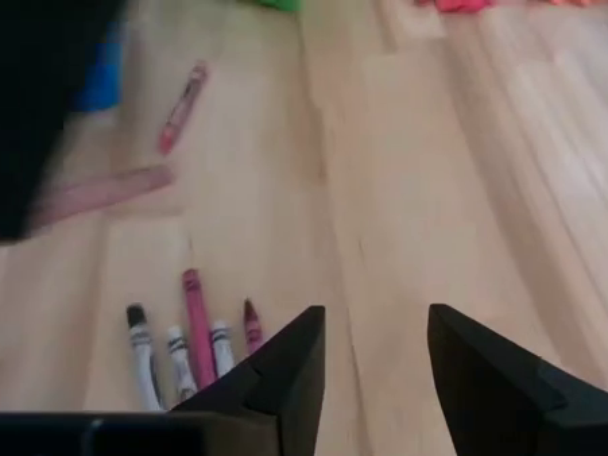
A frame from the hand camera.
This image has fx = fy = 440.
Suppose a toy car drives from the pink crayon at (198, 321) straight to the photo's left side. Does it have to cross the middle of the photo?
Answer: no
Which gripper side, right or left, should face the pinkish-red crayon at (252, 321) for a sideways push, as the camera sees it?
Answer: left
